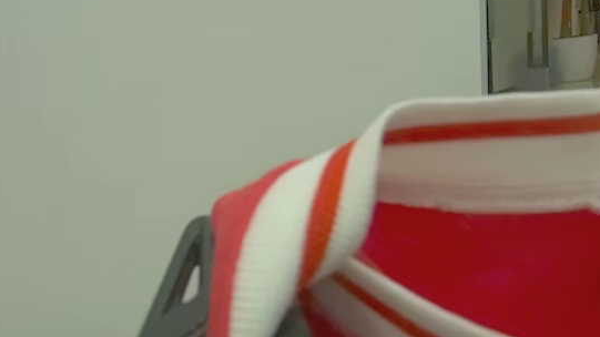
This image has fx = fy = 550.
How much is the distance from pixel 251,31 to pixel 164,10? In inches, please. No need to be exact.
5in
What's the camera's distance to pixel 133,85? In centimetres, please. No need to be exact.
56cm
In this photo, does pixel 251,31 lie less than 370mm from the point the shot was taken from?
no
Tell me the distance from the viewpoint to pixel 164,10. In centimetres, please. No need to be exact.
58cm
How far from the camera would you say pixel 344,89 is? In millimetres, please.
814mm
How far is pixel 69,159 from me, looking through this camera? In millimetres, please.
515mm
